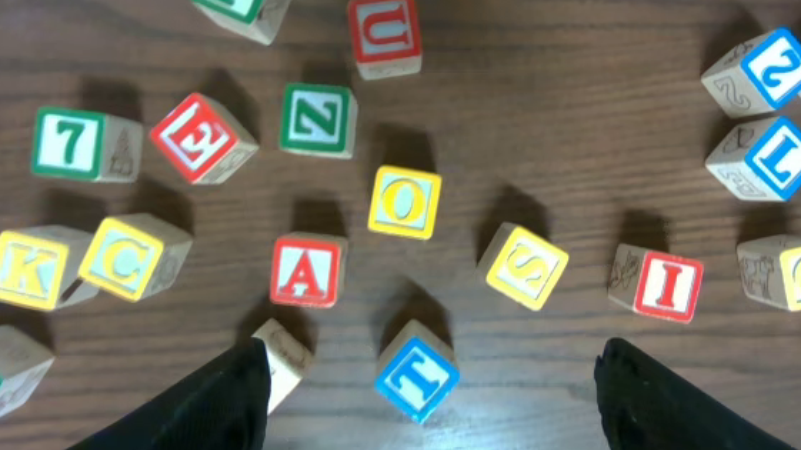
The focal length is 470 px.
[request] Suppose the picture is spun 180°: on which side of the wooden cube located at (132,265) does the block located at (417,380) land, left or right?
[reply] left
[request] To slide the block located at (417,380) away from the wooden cube located at (132,265), which way do I push it, left or right, from the camera's view?
[reply] right
[request] In a y-up frame laid over the photo, is the y component of the offset vector from the block located at (417,380) toward the wooden cube located at (132,265) positive or negative?
[reply] positive
